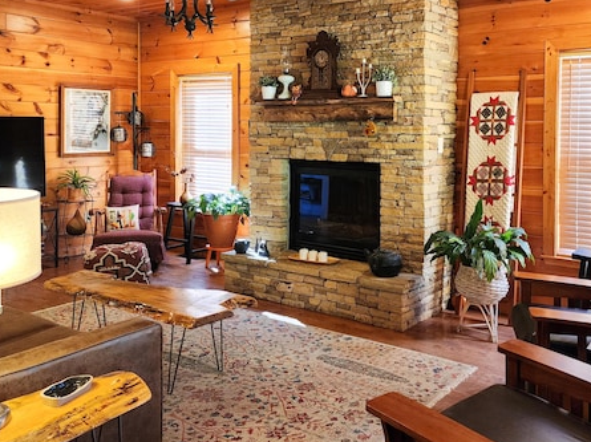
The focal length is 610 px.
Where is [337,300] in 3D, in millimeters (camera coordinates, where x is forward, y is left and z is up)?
(4914, -346, -641)

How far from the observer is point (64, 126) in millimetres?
7068

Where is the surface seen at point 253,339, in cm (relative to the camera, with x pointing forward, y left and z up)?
(433, 29, -83)

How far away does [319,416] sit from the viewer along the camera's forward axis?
124 inches

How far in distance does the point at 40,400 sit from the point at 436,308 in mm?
3664

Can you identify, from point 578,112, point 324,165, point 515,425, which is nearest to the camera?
point 515,425

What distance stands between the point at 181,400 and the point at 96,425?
1.66 metres

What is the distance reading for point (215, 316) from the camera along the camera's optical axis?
3367 millimetres

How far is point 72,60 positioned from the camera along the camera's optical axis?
710 cm

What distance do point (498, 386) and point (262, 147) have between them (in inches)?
152

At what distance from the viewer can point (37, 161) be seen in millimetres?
6716

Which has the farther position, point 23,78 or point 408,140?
point 23,78

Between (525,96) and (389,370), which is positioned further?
(525,96)

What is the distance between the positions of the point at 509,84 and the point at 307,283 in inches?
90.3

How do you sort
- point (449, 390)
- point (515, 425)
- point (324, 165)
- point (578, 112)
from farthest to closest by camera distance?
1. point (324, 165)
2. point (578, 112)
3. point (449, 390)
4. point (515, 425)

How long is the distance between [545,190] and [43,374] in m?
3.84

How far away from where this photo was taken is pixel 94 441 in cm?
194

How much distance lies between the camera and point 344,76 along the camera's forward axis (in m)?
5.05

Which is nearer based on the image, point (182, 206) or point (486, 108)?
point (486, 108)

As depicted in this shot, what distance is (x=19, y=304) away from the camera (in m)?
5.26

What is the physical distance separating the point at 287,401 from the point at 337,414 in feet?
1.00

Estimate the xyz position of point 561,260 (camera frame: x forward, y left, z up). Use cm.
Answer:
(457, -204, -31)

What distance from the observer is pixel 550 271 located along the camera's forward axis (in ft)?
15.2
